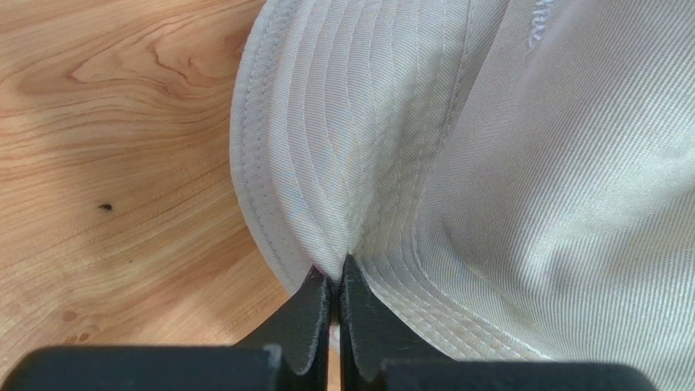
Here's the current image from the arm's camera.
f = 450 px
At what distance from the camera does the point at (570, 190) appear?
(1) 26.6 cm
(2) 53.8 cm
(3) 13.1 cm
3
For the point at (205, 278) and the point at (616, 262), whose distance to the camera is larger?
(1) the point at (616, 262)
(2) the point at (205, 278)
2
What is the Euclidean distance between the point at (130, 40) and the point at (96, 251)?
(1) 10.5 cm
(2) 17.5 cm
1
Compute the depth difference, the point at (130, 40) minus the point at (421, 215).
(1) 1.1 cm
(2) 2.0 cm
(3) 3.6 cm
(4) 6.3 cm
4
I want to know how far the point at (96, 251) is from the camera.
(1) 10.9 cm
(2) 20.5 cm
2
